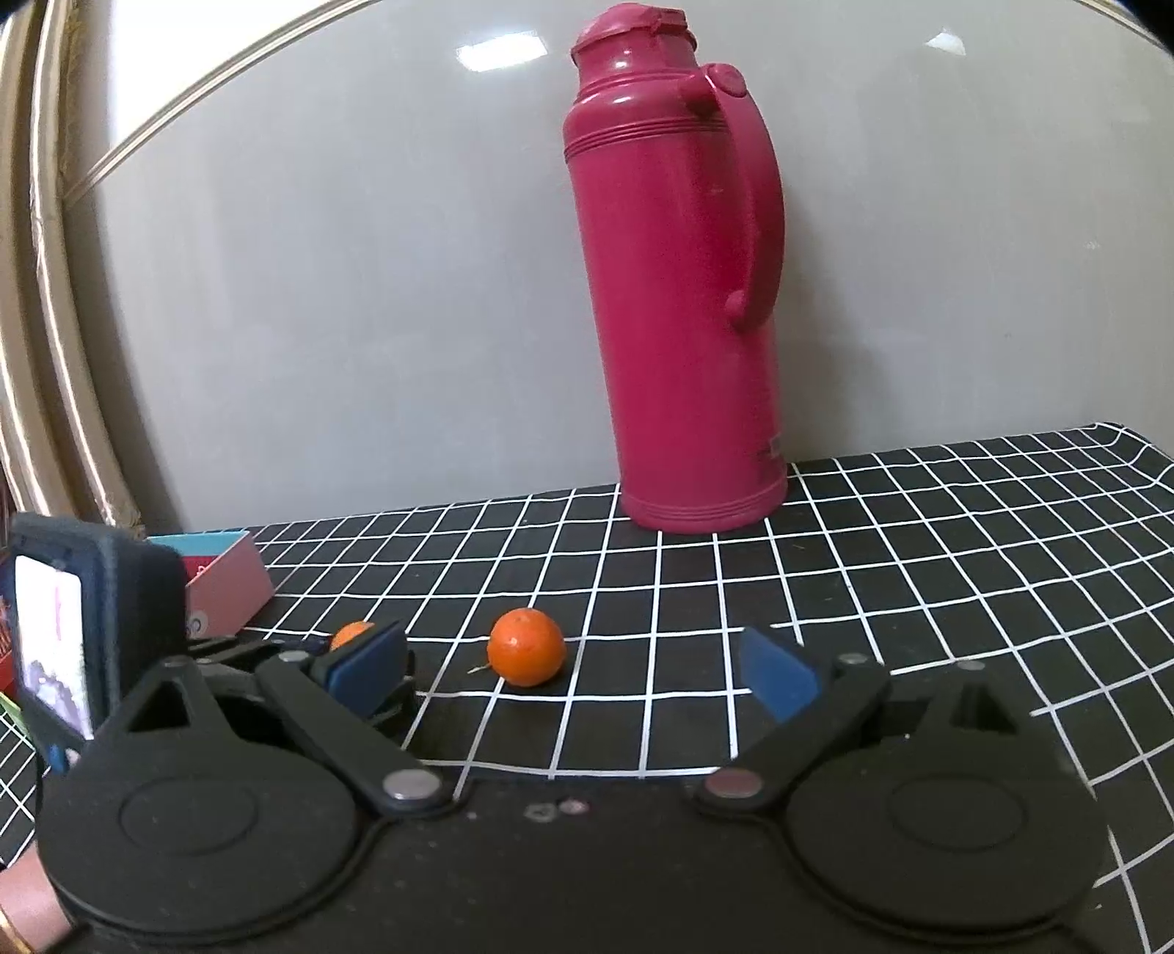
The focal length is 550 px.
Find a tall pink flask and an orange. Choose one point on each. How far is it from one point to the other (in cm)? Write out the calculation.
Tall pink flask: pixel (670, 153), depth ≈ 27.9 cm
Orange: pixel (527, 650), depth ≈ 25.5 cm
Difference across the image ≈ 29.2 cm
Depth difference = 27.9 − 25.5 = 2.4 cm
Distance = √(difference across the image² + depth difference²) = √(29.2² + 2.4²) = 29.3 cm
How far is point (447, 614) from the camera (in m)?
0.34
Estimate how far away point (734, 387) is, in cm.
33.8
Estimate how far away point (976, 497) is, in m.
0.33
